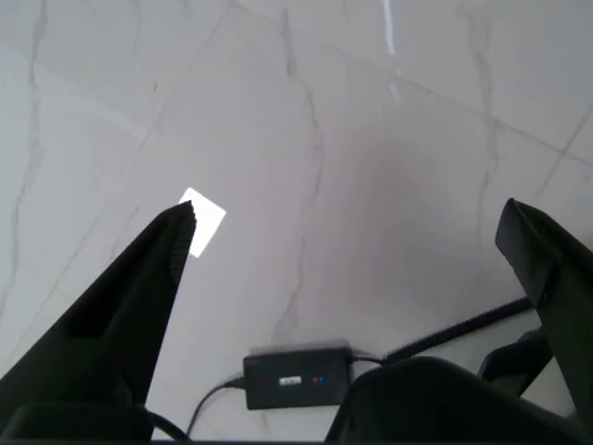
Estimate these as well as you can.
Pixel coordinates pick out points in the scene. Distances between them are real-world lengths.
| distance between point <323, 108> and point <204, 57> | 300mm |
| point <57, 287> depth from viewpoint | 898mm |
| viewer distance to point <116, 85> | 936mm |
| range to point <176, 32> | 920mm |
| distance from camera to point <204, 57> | 891mm |
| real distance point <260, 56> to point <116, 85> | 346mm |
